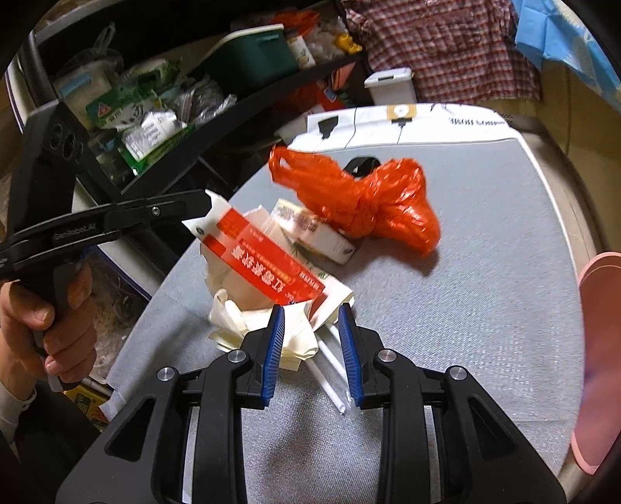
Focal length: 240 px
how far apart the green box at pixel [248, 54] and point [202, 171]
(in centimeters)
30.4 cm
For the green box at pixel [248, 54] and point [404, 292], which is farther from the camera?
The green box at pixel [248, 54]
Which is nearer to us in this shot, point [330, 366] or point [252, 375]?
Point [252, 375]
